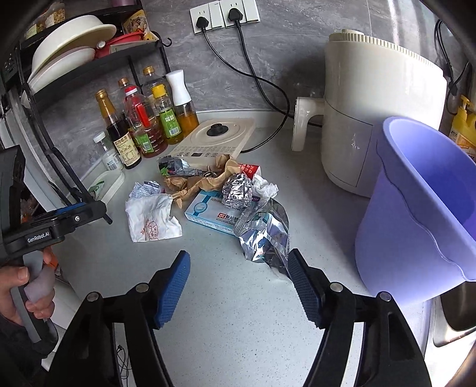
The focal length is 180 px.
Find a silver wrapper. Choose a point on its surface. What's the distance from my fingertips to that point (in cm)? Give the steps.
Where the fingertips would meet: pixel (239, 254), depth ~ 12.9 cm
Silver wrapper: pixel (237, 190), depth ~ 24.1 cm
Ahead = object depth - fingertip depth = 24.1 - 12.9 = 11.2 cm
Right of the fingertips ~ -0.2 cm
Down from the fingertips ~ -5.5 cm
Straight-line distance = sqrt(ahead**2 + right**2 + down**2) = sqrt(11.2**2 + (-0.2)**2 + (-5.5)**2) = 12.5 cm
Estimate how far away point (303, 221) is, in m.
0.259
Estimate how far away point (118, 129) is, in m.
0.382
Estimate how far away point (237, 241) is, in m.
0.257
